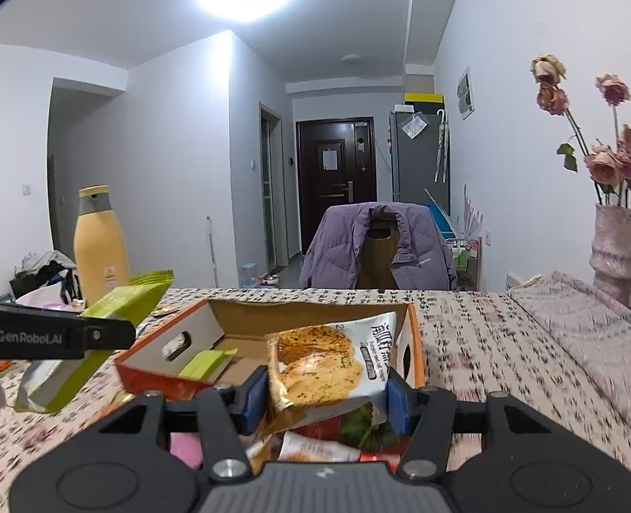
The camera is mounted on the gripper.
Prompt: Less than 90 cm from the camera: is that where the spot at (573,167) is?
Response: yep

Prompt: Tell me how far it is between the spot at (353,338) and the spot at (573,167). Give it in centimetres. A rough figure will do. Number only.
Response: 67

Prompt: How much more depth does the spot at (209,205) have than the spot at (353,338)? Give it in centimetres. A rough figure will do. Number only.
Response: 274

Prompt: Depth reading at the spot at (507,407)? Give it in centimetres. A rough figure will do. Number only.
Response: 7

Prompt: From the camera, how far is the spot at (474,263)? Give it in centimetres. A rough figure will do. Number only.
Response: 195

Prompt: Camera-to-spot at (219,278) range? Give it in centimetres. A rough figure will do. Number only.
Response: 300

